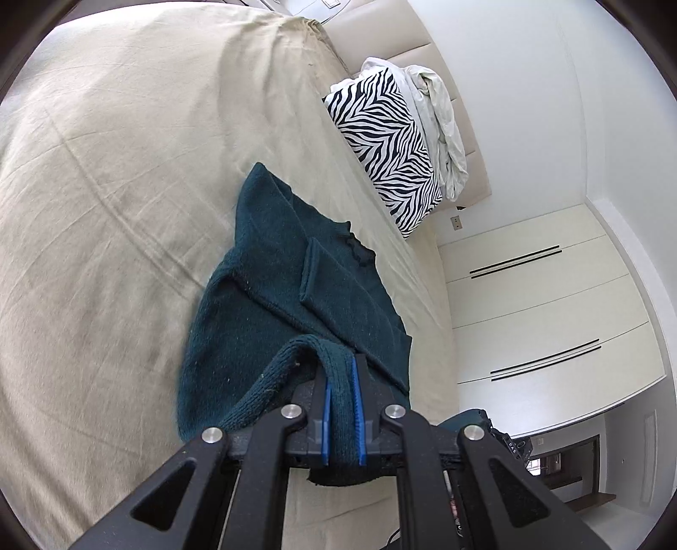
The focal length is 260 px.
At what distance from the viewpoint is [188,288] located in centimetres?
18.5

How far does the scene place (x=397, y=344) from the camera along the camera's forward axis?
54.3cm

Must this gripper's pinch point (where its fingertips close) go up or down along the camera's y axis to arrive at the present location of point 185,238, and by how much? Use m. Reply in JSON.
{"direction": "up", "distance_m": 0.079}

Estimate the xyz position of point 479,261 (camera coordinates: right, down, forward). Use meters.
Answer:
(1.278, -0.268, 2.084)

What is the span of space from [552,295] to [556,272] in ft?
0.77

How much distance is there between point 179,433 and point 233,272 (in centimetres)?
14.7

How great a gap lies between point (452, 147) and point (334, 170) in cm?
67.6

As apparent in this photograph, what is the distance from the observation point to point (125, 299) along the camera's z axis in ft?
0.44

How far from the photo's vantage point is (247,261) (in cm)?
24.3

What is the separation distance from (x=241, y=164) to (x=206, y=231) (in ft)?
0.37

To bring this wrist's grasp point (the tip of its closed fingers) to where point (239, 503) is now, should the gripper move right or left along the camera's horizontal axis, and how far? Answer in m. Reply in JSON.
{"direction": "left", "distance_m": 0.022}

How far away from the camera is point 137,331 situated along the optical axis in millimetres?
139

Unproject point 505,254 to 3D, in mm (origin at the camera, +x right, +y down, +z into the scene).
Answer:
(1500, -325, 1944)

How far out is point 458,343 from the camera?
6.156ft

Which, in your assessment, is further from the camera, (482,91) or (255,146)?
(482,91)

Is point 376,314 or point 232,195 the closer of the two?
point 232,195

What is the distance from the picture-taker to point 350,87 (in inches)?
24.33

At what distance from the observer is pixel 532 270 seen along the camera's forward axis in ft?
5.64

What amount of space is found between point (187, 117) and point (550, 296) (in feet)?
7.56

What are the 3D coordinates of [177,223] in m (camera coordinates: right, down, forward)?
(-0.136, -0.057, 0.183)

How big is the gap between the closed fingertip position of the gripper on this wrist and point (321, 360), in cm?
2.7

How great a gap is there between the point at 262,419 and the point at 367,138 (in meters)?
0.83

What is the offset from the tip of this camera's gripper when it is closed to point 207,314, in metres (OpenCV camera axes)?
(-0.106, -0.015, 0.060)

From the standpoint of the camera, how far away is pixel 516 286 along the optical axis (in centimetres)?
176.5

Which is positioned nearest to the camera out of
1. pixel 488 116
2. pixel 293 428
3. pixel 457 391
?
pixel 293 428

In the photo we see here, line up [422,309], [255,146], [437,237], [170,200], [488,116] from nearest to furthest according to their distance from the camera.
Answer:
[170,200]
[255,146]
[422,309]
[488,116]
[437,237]
